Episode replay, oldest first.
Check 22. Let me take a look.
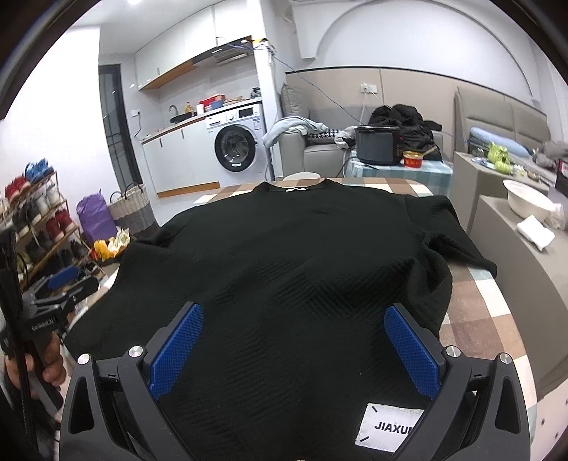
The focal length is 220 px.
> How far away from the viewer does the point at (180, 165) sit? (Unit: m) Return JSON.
{"answer_m": 2.51}
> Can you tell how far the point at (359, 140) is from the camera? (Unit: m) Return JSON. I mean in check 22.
{"answer_m": 1.15}
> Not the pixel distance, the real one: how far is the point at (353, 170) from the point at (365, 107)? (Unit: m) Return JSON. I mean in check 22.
{"answer_m": 1.70}
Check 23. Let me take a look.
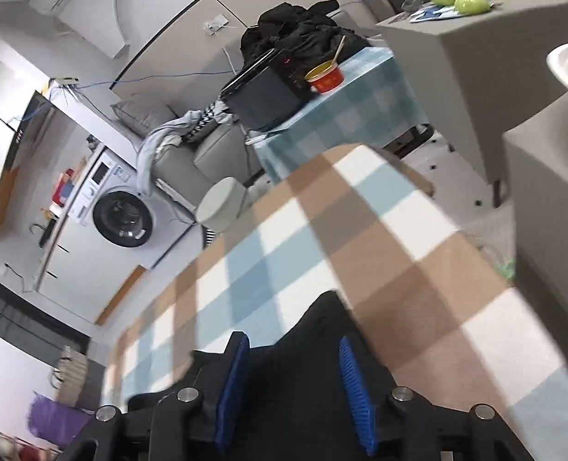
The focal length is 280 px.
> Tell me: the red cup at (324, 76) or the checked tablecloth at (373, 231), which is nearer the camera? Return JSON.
{"answer": "checked tablecloth"}
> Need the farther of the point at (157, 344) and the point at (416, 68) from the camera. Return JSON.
{"answer": "point at (416, 68)"}
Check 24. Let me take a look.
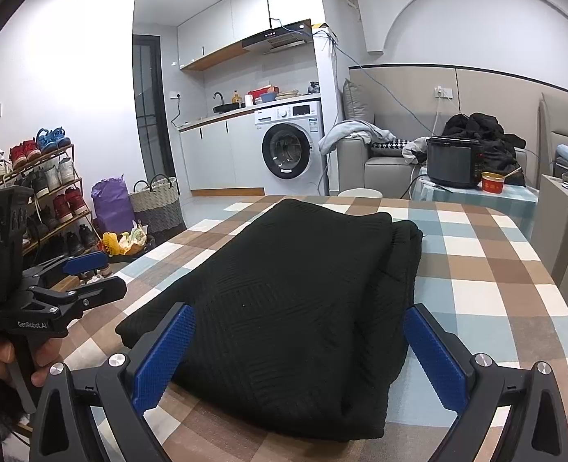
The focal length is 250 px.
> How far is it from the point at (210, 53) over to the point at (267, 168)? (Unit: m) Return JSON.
{"answer_m": 1.81}
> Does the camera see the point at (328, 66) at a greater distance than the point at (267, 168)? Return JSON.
{"answer": false}
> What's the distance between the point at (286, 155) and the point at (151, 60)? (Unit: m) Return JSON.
{"answer_m": 2.36}
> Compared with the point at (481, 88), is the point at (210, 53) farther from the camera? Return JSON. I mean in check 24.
{"answer": true}
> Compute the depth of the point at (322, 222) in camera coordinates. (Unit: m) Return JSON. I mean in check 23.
{"answer_m": 0.32}
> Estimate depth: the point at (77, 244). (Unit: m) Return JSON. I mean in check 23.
{"answer_m": 2.09}
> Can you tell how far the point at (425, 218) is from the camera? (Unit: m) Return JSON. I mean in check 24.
{"answer_m": 0.46}
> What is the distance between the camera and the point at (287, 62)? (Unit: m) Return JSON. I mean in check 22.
{"answer_m": 2.05}
